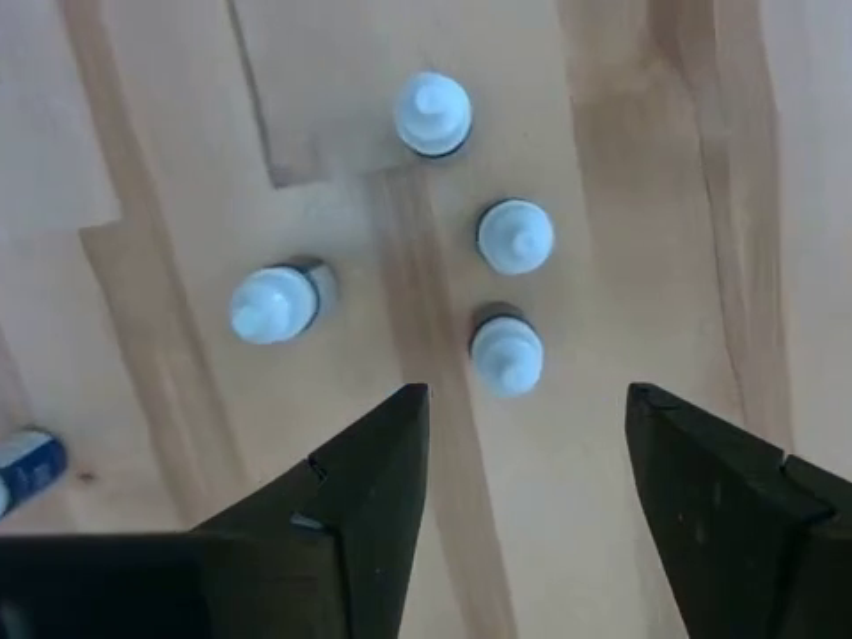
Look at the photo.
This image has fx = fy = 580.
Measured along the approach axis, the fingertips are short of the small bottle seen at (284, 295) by 2.9 cm.
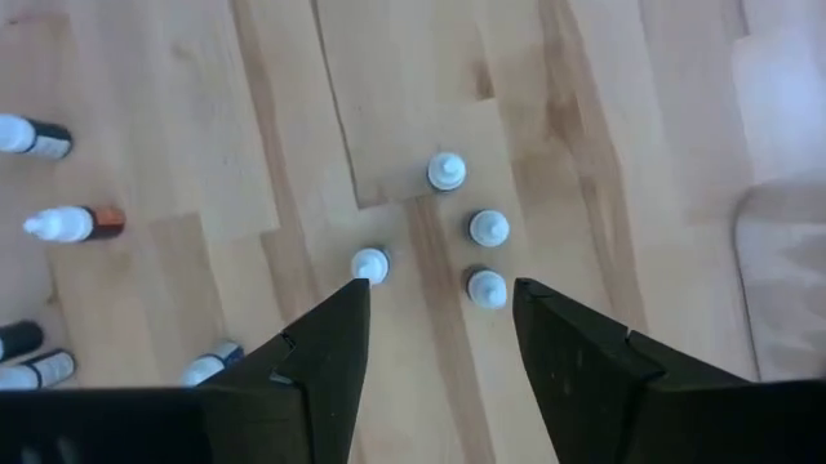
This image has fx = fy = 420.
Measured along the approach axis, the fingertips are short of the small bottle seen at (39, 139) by 11.8 cm.
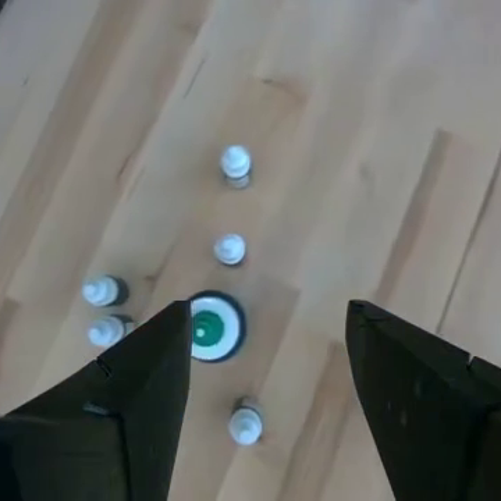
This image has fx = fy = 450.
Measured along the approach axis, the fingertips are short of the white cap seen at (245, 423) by 9.9 cm.
